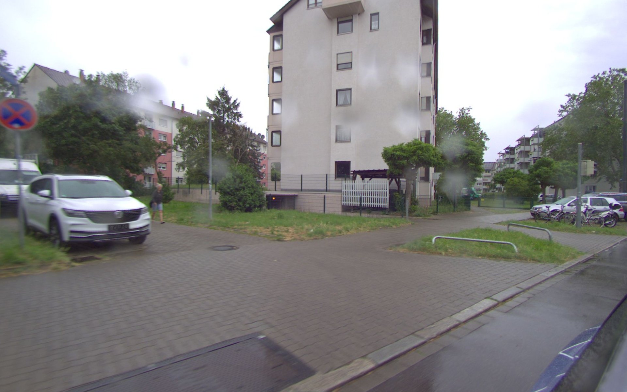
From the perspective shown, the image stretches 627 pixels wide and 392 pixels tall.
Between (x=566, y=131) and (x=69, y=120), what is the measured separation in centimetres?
7808

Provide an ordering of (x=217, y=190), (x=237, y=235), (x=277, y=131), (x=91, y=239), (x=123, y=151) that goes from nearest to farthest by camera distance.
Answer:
(x=91, y=239) → (x=237, y=235) → (x=217, y=190) → (x=277, y=131) → (x=123, y=151)

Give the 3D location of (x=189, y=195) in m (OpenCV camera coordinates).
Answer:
(-11.17, 0.26, 30.31)

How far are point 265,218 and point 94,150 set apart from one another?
104 ft

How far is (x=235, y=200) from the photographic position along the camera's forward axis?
18.3 metres

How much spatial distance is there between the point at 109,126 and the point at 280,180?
19.2m

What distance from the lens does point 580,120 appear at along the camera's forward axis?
179 feet

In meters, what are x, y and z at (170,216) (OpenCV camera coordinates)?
(-6.77, 1.14, 15.81)

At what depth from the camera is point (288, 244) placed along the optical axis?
873 cm

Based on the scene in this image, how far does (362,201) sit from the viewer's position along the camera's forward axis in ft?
66.8

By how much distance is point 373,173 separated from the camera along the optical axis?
2262cm

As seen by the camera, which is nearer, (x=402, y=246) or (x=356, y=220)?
(x=402, y=246)

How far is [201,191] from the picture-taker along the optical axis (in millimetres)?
28494

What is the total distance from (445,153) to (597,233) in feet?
36.3

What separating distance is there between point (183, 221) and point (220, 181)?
17.7 feet

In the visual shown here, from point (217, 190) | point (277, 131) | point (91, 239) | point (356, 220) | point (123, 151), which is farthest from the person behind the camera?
point (123, 151)

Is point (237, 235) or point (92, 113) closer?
point (237, 235)

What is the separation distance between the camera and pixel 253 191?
19.1 meters

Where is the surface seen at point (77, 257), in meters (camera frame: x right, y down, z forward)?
(-4.86, 1.31, 6.78)

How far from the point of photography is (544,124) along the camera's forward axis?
6455cm

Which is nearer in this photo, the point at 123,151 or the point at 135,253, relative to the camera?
the point at 135,253

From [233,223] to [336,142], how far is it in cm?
1474

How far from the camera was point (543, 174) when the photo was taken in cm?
3452
